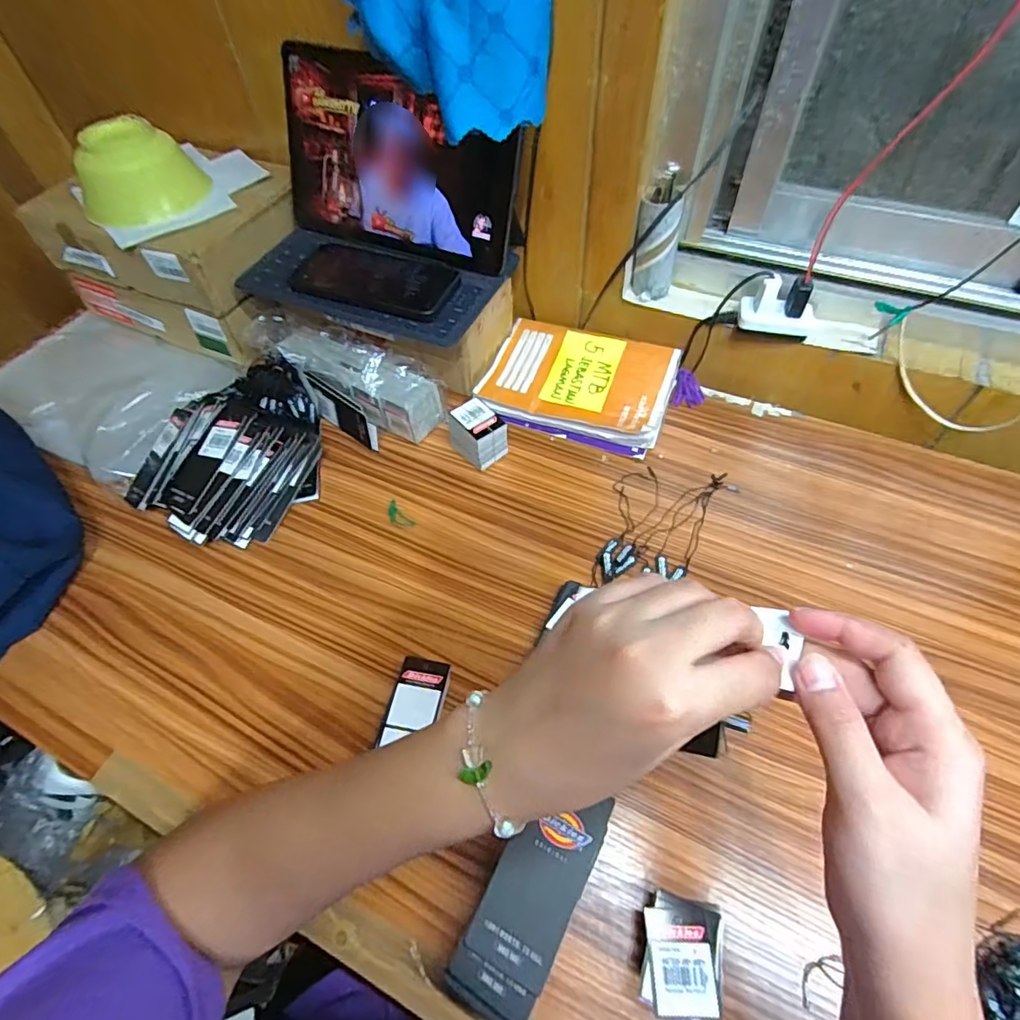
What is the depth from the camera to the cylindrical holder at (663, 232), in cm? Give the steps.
Edge pixels: (670, 161), (645, 301)
True size parallel to the image plane: about 14.9 cm
Apparent size = sqrt((670 - 645)^2 + (301 - 161)^2) = 142 px
Focal length: about 550 px
Depth = focal length * true size / apparent size = 550 * 14.9 / 142 = 57.7 cm
